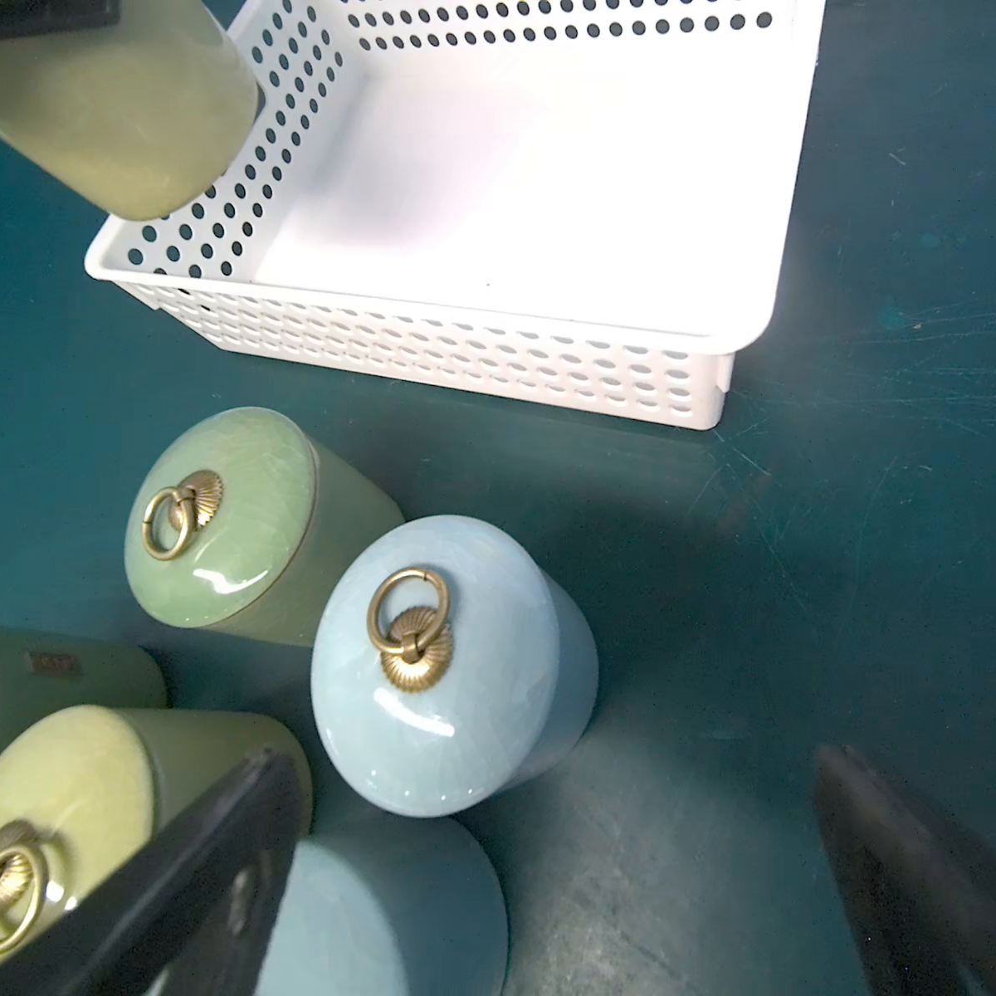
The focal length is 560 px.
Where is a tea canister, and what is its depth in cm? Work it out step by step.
Pixel: (455, 651)
Opposite edges: (385, 535), (504, 788)
Apparent span = √((504 − 385)² + (788 − 535)²) = 280 px
Real span ≈ 8.1 cm
Distance = focal length × real span ÷ apparent span = 560 × 8.1 ÷ 280 = 16.2 cm
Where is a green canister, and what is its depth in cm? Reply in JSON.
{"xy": [256, 516], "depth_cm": 20.3}
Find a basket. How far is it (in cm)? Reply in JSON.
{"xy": [499, 209], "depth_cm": 34.8}
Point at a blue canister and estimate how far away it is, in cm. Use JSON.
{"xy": [393, 915], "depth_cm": 15.2}
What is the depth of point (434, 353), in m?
0.269
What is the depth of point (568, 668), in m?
0.186
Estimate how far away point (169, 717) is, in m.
0.212
